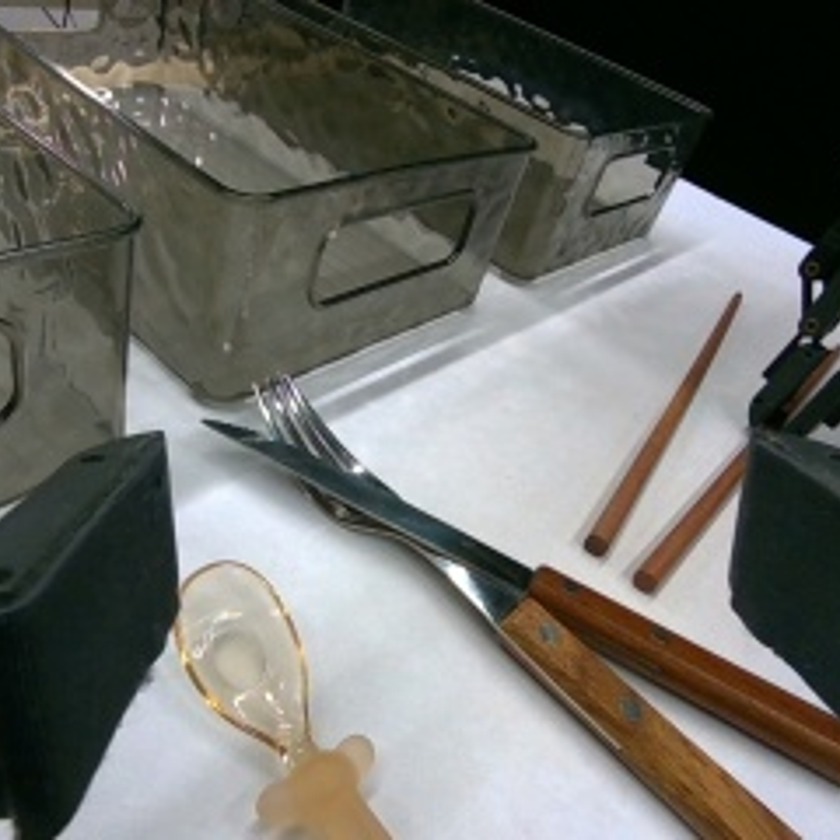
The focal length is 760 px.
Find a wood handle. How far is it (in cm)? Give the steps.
Location: (680, 775)
Opposite edges: (623, 756), (660, 715)
Span in pixels = sqrt((660 - 623)^2 + (756 - 715)^2) = 55 px
Real span ≈ 1.4 cm
Distance from the camera = focal length * real span / span in pixels = 760 * 1.4 / 55 = 19.3 cm
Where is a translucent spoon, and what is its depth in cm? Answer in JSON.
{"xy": [239, 638], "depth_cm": 19.0}
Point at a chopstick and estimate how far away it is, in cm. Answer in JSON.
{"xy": [645, 463], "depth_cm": 27.8}
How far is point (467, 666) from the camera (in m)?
0.200
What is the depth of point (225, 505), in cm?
22.2
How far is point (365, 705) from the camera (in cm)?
18.4
